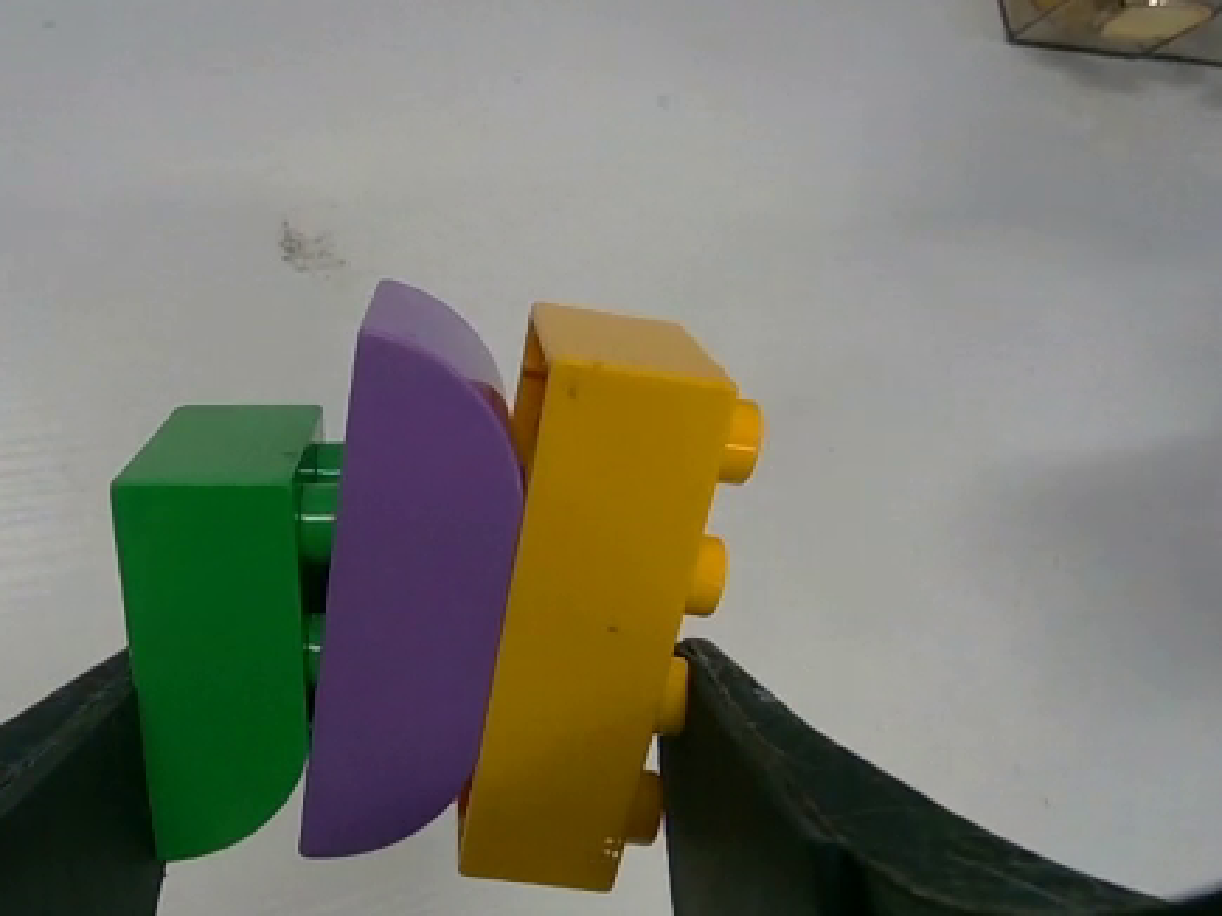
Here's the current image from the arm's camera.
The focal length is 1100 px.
If the gripper drifted off the green brick seen at (220, 552) and ended up over the purple rounded brick seen at (434, 479), which way did it drift, left or right? right
From the camera's view, which of the two is not the rightmost: the purple rounded brick seen at (434, 479) or the green brick seen at (220, 552)? the green brick
